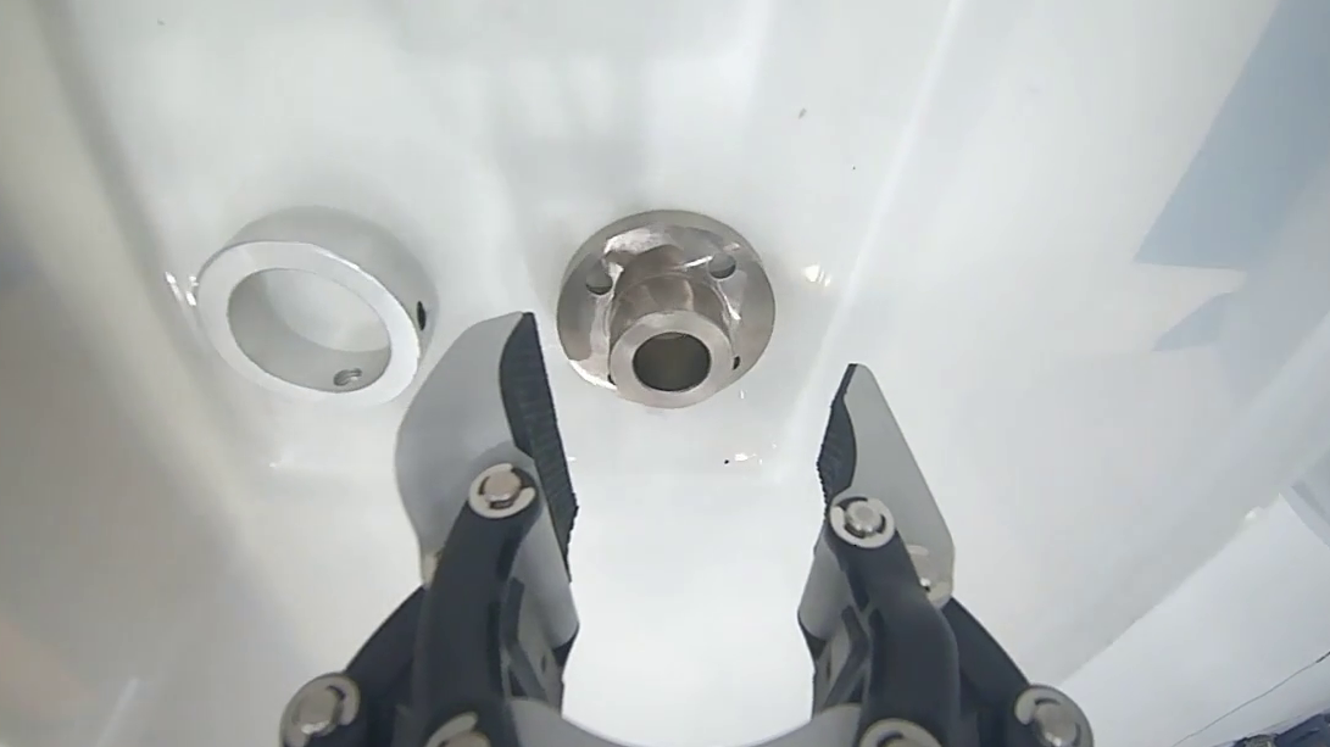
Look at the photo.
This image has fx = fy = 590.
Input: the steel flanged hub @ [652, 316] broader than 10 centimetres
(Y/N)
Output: N
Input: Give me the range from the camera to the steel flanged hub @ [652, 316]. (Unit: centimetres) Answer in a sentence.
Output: The range from the camera to the steel flanged hub @ [652, 316] is 13.1 centimetres.
